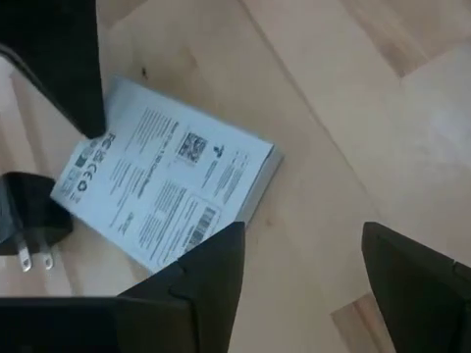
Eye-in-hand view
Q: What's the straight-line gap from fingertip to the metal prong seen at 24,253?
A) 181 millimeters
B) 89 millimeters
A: A) 181 millimeters
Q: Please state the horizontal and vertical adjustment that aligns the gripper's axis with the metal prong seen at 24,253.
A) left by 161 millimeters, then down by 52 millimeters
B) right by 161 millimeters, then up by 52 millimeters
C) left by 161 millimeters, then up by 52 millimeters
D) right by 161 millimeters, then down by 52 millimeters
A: A) left by 161 millimeters, then down by 52 millimeters
